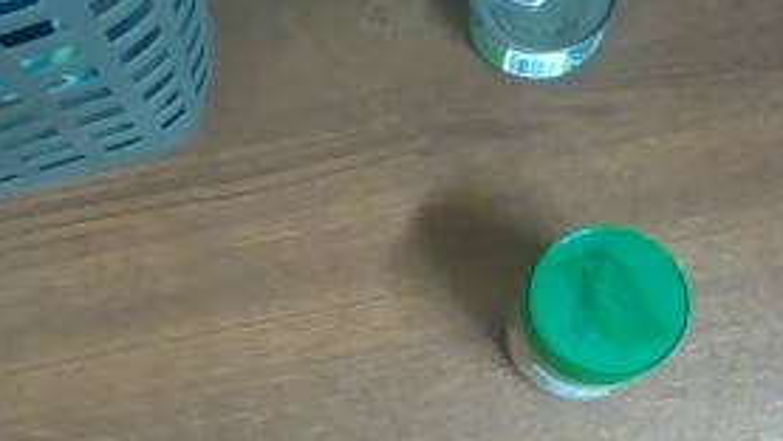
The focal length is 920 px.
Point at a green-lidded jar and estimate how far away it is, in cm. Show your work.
Pixel: (600, 318)
Edges: (535, 273), (664, 359)
Size in pixels = sqrt((664 - 535)**2 + (359 - 273)**2) = 155 px
Real size ~ 6.2 cm
Depth = focal length * real size / size in pixels = 920 * 6.2 / 155 = 36.8 cm
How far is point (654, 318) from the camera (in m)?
0.379
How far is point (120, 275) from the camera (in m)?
0.504
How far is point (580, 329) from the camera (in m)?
0.383
